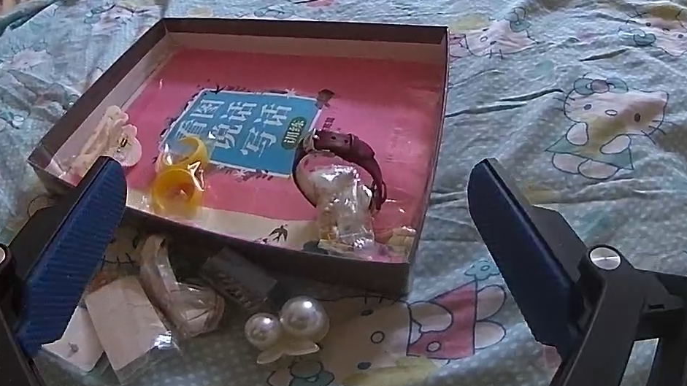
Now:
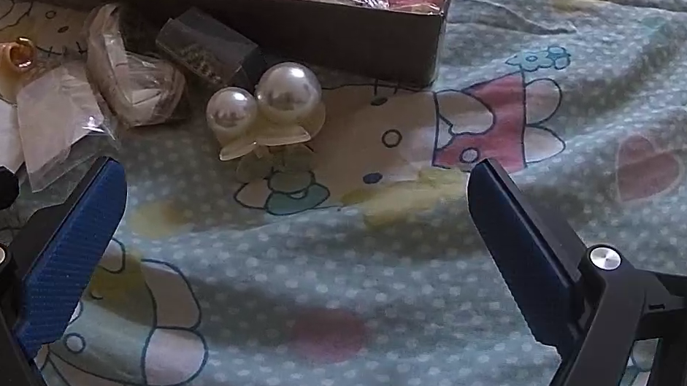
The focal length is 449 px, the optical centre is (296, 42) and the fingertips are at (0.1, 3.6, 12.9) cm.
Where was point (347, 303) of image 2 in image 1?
out of view
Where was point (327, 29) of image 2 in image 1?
[328, 267]
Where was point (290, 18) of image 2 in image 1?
[301, 259]
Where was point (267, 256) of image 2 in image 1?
out of view
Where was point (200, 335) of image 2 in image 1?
out of view
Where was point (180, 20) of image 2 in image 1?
[217, 257]
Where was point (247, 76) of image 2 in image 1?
[272, 302]
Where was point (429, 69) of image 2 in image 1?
[405, 286]
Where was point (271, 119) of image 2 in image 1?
[291, 336]
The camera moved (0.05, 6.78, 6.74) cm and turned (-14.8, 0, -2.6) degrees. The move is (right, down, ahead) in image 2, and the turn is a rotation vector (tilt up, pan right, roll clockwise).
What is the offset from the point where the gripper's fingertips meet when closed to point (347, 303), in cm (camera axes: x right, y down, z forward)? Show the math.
Same point in image 1: out of view, so can't triangulate
Estimated depth: about 12.1 cm
Right of the camera: about 1.6 cm
Down from the camera: about 8.1 cm
From the fingertips = (right, down, depth) - fingertips = (1.6, 8.1, 12.1) - (0.1, 3.6, 12.9) = (1.5, 4.5, -0.8) cm
Between the fingers? no
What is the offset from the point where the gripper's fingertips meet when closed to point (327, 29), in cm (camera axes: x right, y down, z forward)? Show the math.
Same point in image 1: (328, 267)
Lens distortion: too large to triangulate
Estimated depth: about 17.8 cm
Right of the camera = (x - centre x) * depth / focal length = (327 - 296) * 17.8 / 449 = 1.2 cm
Down from the camera = (y - centre y) * depth / focal length = (29 - 42) * 17.8 / 449 = -0.5 cm
From the fingertips = (right, down, depth) - fingertips = (1.2, -0.5, 17.8) - (0.1, 3.6, 12.9) = (1.1, -4.1, 4.9) cm
Between the fingers? no
